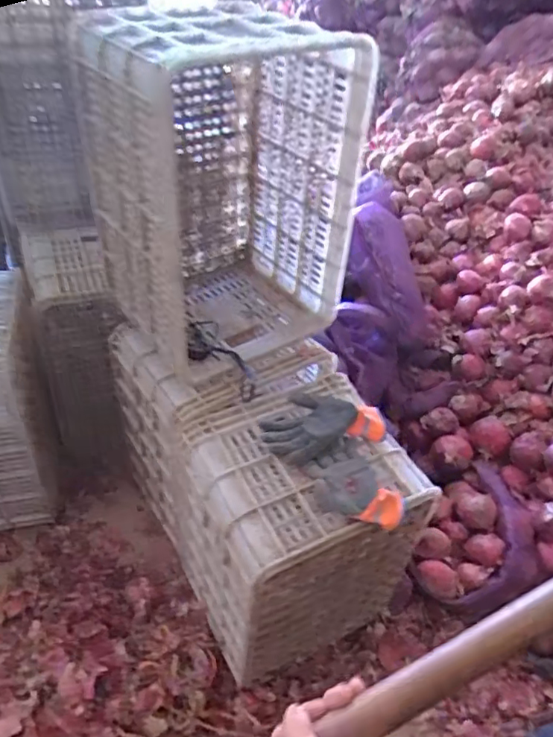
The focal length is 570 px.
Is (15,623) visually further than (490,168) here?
No

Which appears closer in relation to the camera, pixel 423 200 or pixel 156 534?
pixel 156 534

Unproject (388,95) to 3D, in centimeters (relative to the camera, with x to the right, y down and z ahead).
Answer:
(45.4, -110.5, 230.6)

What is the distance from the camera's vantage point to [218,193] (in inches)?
46.33

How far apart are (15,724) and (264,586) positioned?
18.97 inches

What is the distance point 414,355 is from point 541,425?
1.197 ft

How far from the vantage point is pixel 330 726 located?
426 mm

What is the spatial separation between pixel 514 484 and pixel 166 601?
34.30 inches

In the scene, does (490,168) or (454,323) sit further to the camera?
(490,168)

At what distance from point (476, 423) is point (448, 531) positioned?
33.0cm

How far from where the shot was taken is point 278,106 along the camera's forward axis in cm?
105.4

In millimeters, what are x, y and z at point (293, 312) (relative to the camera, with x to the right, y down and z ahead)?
(35, -117, 1186)

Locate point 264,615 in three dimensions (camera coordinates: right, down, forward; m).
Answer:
(-0.018, 0.394, 0.909)

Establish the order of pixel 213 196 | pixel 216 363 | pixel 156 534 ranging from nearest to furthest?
pixel 216 363 → pixel 213 196 → pixel 156 534

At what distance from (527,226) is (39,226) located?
4.485 ft

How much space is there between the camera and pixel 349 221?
1.03m

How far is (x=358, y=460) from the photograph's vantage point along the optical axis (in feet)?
2.96

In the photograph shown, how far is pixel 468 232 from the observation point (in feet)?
5.86

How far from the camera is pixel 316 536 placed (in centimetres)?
83.6

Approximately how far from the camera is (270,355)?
1.11 m

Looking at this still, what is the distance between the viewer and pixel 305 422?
37.97 inches

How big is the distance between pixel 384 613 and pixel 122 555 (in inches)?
24.30

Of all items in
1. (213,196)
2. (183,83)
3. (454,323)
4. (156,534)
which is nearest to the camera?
(183,83)
